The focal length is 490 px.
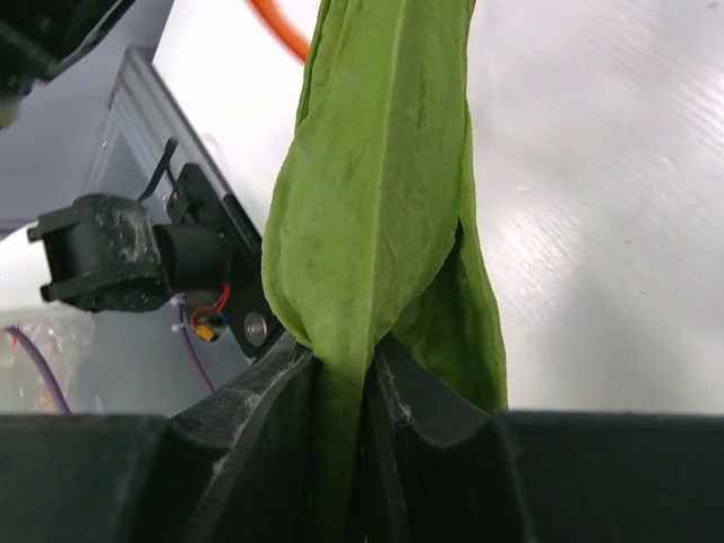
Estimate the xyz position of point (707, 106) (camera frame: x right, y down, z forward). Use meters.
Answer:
(0.153, -0.073, 0.218)

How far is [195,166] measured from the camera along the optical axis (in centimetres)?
47.7

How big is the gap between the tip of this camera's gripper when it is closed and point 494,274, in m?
0.16

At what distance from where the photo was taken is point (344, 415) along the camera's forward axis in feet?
0.34

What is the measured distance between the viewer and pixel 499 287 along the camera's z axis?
28.8 cm

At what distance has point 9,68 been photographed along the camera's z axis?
133mm

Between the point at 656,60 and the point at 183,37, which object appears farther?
the point at 183,37

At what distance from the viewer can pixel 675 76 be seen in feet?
0.74

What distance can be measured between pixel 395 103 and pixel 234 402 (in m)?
0.08

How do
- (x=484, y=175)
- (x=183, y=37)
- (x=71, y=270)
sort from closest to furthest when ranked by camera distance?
(x=484, y=175) → (x=71, y=270) → (x=183, y=37)

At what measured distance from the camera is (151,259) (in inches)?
14.15

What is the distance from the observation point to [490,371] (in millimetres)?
149

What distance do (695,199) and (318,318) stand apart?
0.20 metres

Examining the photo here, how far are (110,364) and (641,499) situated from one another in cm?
75.6

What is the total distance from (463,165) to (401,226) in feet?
0.11

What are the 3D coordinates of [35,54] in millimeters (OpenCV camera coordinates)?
(-91, -60, 132)

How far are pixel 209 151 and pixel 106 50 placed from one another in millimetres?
214

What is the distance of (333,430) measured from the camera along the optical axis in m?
0.10

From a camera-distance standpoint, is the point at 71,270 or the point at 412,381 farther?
the point at 71,270

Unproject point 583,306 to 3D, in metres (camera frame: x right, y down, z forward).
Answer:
(0.116, 0.018, 0.259)

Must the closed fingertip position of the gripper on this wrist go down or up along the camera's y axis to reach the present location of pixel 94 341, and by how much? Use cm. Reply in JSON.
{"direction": "down", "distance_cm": 8.5}

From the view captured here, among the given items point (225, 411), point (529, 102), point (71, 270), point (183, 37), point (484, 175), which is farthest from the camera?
point (183, 37)

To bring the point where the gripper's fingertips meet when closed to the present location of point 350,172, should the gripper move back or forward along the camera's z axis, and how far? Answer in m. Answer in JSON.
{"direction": "back", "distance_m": 0.035}

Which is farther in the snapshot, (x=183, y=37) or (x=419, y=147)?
(x=183, y=37)

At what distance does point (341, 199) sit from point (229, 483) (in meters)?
0.08

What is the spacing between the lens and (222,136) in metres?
0.46

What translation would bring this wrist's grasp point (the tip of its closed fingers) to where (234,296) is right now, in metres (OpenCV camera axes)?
(-0.111, 0.006, 0.298)
